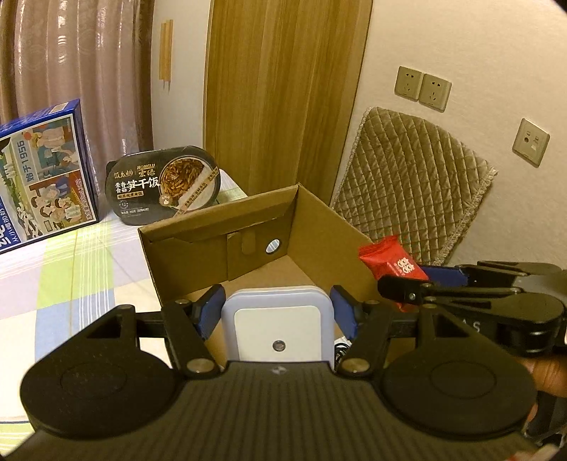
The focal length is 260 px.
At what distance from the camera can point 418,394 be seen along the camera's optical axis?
0.146 ft

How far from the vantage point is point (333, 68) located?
2.160 feet

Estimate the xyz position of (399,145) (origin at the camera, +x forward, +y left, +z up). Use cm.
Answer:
(64.6, -33.0, 21.9)

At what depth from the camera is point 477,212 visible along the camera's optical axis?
0.552 meters

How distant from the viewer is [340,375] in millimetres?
59

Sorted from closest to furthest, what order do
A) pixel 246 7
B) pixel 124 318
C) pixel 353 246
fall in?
pixel 124 318 → pixel 353 246 → pixel 246 7

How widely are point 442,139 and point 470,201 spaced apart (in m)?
0.169

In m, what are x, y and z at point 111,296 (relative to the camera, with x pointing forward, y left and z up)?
(0.312, 0.237, -0.100)

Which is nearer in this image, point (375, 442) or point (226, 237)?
point (375, 442)

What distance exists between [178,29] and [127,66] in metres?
0.557

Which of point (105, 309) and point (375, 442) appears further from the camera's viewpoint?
point (105, 309)

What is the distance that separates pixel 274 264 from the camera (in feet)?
1.329

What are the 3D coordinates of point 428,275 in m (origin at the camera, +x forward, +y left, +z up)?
(0.195, -0.126, -0.042)

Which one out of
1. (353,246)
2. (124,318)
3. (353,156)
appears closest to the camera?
(124,318)

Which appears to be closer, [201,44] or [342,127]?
[201,44]

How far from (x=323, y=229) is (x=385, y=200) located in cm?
46.6

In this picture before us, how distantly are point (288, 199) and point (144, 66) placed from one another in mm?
1153

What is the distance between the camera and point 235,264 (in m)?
0.356

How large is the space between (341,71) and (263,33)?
0.292 m

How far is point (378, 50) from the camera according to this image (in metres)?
0.635

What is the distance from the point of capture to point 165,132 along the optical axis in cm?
92.9

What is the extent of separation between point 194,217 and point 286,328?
0.189 m

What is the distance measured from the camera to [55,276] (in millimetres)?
308
